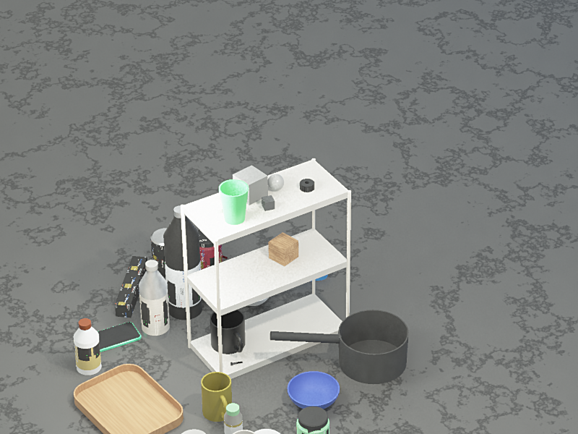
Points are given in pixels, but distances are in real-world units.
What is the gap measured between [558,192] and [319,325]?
2.906 feet

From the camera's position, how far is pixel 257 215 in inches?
169.88

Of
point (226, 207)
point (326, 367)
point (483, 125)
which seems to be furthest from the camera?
point (483, 125)

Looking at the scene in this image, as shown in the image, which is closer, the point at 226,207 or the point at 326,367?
the point at 226,207

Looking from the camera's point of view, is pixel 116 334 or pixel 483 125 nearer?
pixel 116 334

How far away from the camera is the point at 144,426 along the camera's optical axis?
4.365m

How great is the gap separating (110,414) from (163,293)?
0.340 m

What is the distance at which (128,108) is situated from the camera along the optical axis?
548.6 cm

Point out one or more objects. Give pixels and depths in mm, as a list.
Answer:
- bottle (154, 303): 4555 mm
- gear (307, 185): 4383 mm

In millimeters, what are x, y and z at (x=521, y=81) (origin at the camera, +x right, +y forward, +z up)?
(697, 5590, 406)

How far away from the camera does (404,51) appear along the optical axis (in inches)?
225.80

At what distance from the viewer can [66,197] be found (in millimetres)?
5122

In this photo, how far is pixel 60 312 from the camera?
4715mm

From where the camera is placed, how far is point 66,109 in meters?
5.485

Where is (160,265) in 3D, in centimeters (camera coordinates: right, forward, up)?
(-33.3, 480.5, -12.6)

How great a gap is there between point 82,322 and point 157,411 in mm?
282

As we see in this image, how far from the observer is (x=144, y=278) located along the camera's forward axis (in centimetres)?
454.0

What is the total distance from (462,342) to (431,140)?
90.0 cm
